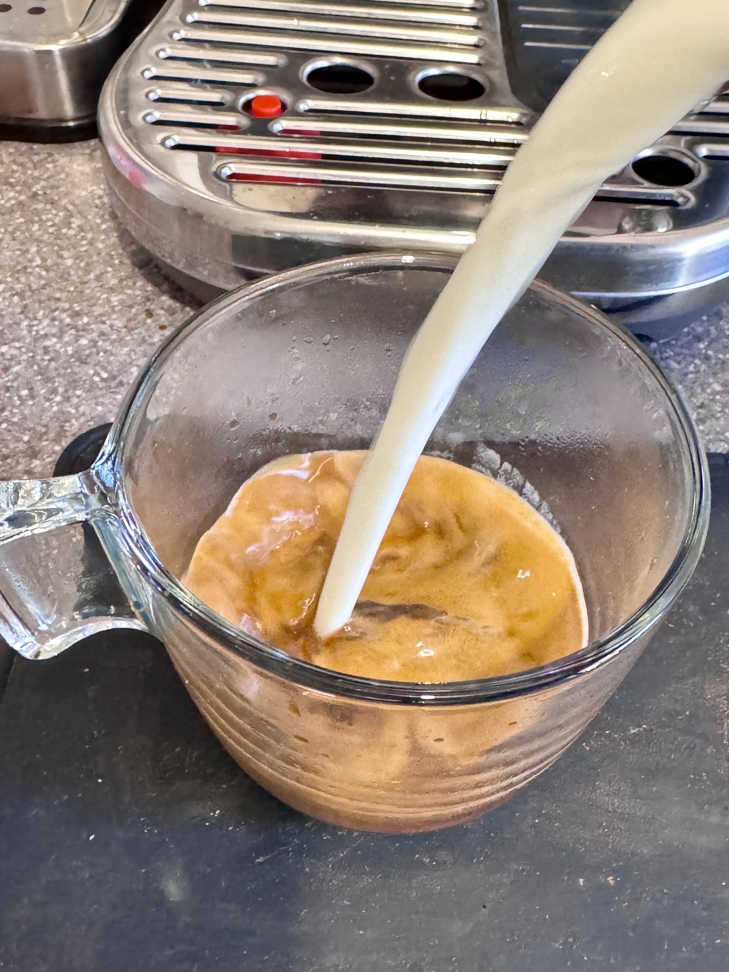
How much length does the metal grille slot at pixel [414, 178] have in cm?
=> 10.2
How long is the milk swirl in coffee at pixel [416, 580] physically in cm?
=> 7.5
